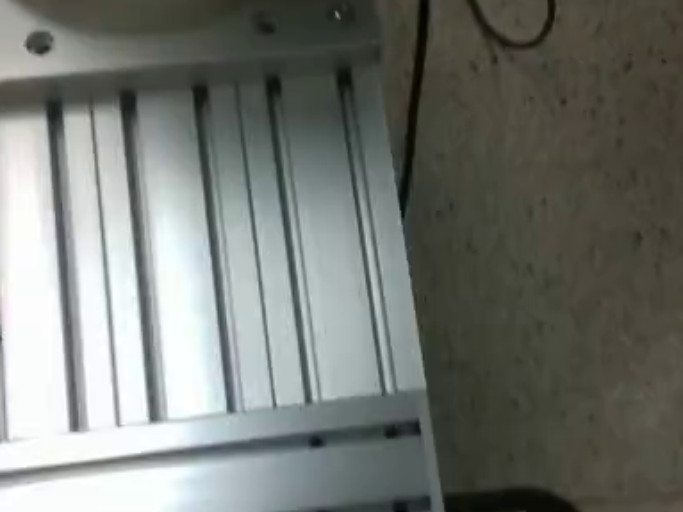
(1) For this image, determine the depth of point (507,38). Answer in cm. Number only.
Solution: 133
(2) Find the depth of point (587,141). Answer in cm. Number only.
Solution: 129
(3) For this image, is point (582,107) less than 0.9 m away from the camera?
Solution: No
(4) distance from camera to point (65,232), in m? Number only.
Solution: 0.44
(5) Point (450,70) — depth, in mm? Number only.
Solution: 1316
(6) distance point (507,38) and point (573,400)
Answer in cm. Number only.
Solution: 44
